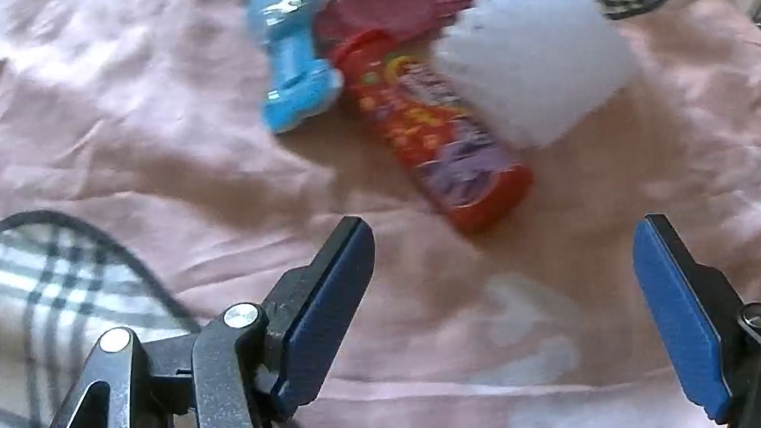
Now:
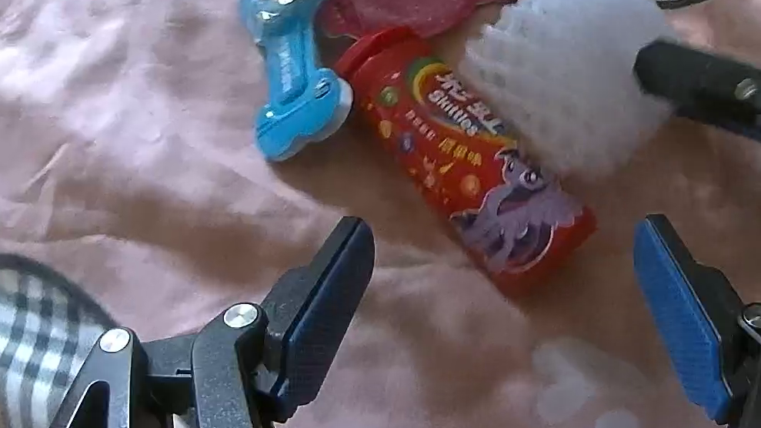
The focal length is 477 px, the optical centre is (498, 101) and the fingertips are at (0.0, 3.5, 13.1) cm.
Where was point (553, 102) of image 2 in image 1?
[503, 85]
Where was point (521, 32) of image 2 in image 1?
[477, 32]
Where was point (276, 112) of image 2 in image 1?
[280, 94]
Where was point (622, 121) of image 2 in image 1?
[564, 101]
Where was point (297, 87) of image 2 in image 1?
[297, 75]
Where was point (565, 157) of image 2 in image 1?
[508, 124]
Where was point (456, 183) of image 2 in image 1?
[420, 141]
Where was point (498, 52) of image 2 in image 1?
[458, 47]
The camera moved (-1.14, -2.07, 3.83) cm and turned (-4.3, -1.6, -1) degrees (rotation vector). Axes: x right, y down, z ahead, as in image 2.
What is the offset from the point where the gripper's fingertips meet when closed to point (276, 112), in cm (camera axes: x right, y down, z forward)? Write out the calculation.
Same point in image 1: (280, 94)
Lens distortion: large, but it mostly cancels out here
Without the rotation = (280, 94) rotated by (4.3, 1.6, 1) degrees = (295, 55)
Parallax in y = 55 - 112 = -57 px
Pixels from centre = 55 - 101 = -46 px
Depth = (focal length × move down - pixels from centre × move ahead) / parallax = (477 × (-2.07) - (-46) × 3.83) / (-57) = (-987.39 - (-176.18)) / (-57) = -811.21 / (-57) = 14.2 cm
Right of the camera ≈ -7.1 cm
Down from the camera ≈ 0.3 cm
From the fingertips = (right, down, depth) - fingertips = (-7.1, 0.3, 14.2) - (0.0, 3.5, 13.1) = (-7.1, -3.2, 1.1) cm
Between the fingers? no
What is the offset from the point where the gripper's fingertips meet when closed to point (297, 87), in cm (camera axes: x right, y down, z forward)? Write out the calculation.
Same point in image 1: (297, 75)
Lens distortion: small
Without the rotation = (297, 75) rotated by (4.3, 1.6, 1) degrees = (312, 36)
Parallax in y = 36 - 87 = -51 px
Pixels from centre = 36 - 101 = -65 px
Depth = (focal length × move down - pixels from centre × move ahead) / parallax = (477 × (-2.07) - (-65) × 3.83) / (-51) = (-987.39 - (-248.95)) / (-51) = -738.44 / (-51) = 14.5 cm
Right of the camera ≈ -6.5 cm
Down from the camera ≈ -0.5 cm
From the fingertips = (right, down, depth) - fingertips = (-6.5, -0.5, 14.5) - (0.0, 3.5, 13.1) = (-6.5, -4.0, 1.4) cm
Between the fingers? no
